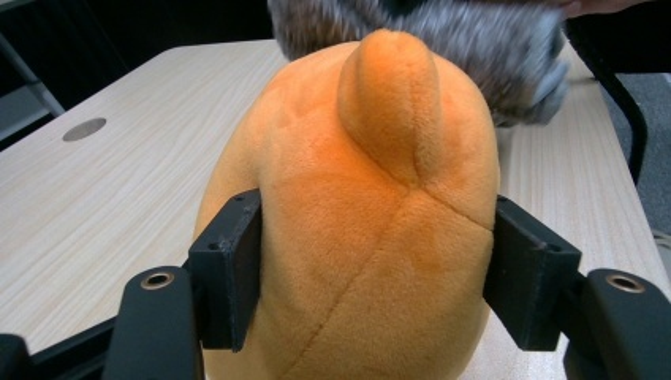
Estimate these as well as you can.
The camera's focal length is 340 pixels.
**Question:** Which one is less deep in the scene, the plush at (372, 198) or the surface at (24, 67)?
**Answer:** The plush at (372, 198).

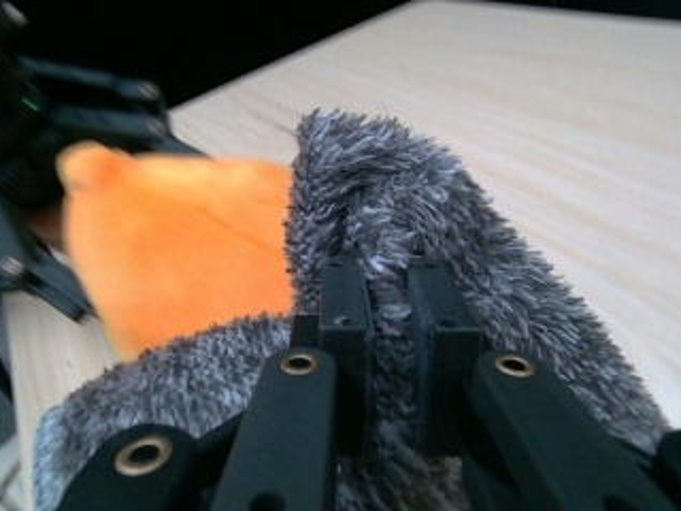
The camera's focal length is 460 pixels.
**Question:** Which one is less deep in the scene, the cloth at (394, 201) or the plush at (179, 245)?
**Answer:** The cloth.

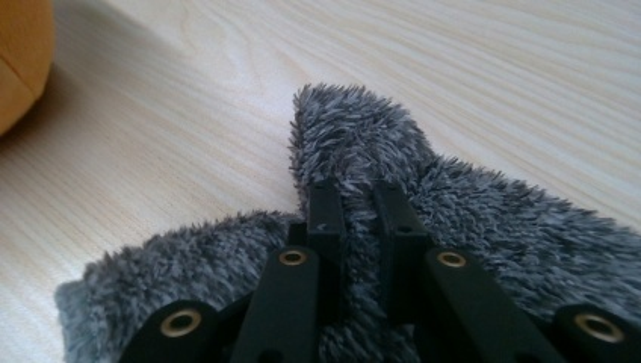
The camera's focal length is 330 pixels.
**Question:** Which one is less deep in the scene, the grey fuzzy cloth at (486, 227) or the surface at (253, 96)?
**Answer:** The grey fuzzy cloth at (486, 227).

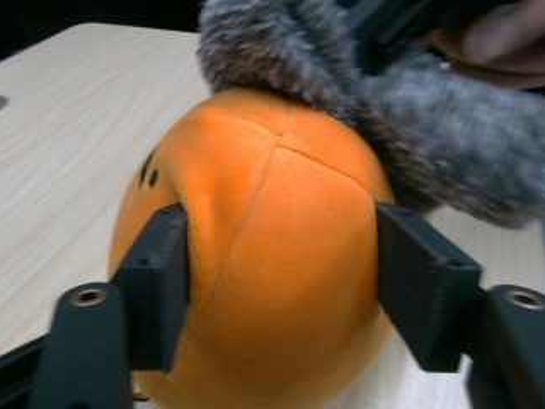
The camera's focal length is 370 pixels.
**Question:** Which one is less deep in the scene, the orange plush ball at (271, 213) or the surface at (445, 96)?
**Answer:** The orange plush ball at (271, 213).

